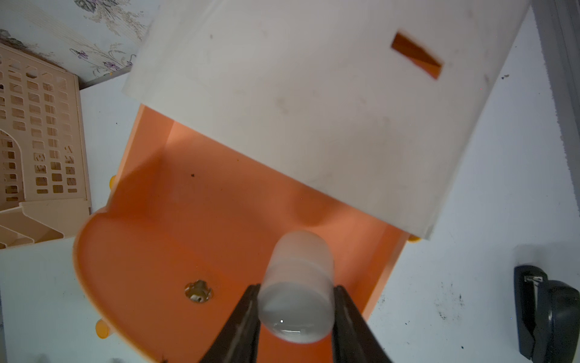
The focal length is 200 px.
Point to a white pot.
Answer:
(298, 266)

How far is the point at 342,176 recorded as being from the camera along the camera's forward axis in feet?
0.256

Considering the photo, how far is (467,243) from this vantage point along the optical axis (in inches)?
10.80

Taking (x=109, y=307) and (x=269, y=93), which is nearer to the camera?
(x=269, y=93)

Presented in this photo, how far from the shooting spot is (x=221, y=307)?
0.131m

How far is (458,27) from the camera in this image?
81mm

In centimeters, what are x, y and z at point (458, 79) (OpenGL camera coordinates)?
(6.9, 3.9, -8.5)

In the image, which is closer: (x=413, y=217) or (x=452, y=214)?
(x=413, y=217)

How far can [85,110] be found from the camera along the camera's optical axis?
43.3 centimetres

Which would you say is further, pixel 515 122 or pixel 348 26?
pixel 515 122

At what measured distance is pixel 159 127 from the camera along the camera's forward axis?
0.522 feet

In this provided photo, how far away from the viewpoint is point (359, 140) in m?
0.078

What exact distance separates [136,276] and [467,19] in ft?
0.665

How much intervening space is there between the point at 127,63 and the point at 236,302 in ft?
1.715

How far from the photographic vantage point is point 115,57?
41.1 cm

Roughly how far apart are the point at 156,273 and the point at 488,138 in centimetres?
39.2

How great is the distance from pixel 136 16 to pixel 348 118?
1.487ft

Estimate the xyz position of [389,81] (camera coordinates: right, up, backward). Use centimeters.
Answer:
(3.7, 3.5, -7.8)
